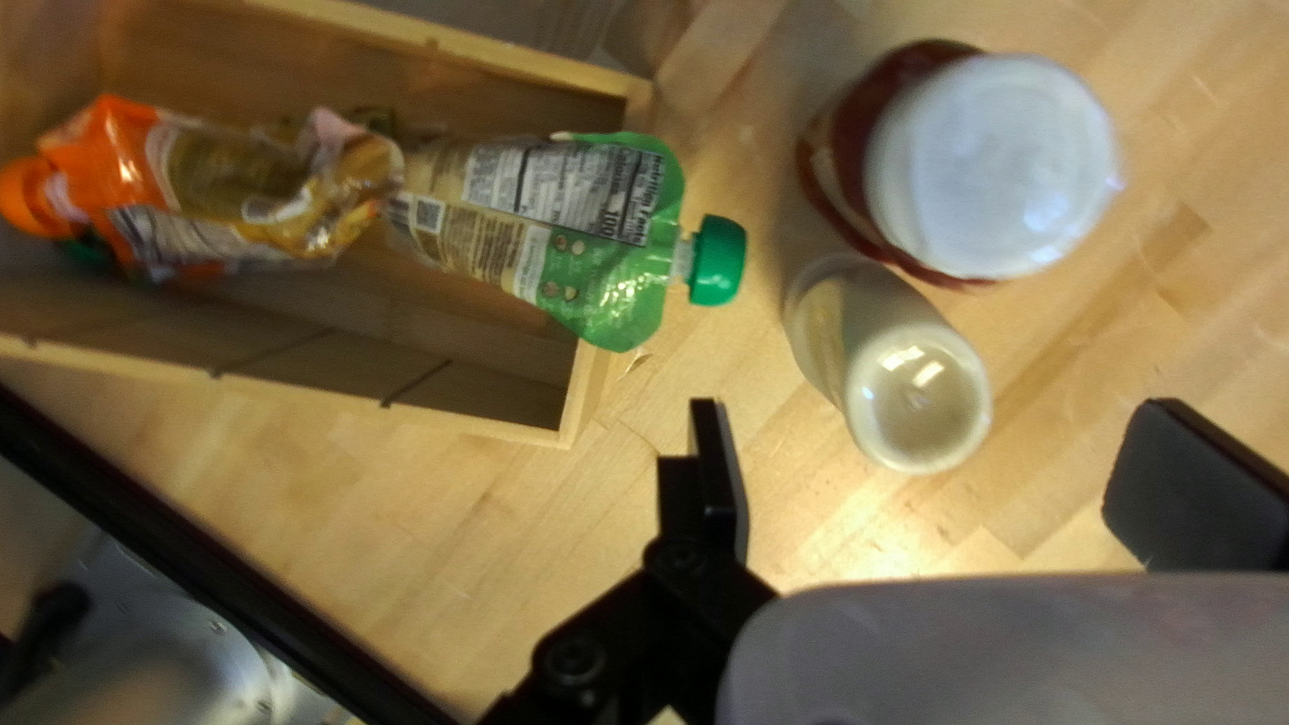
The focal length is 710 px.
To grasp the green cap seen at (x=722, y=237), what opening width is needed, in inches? 0.7 inches.
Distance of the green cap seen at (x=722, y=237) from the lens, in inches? 9.5 inches.
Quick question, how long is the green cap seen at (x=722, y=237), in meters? 0.031 meters.
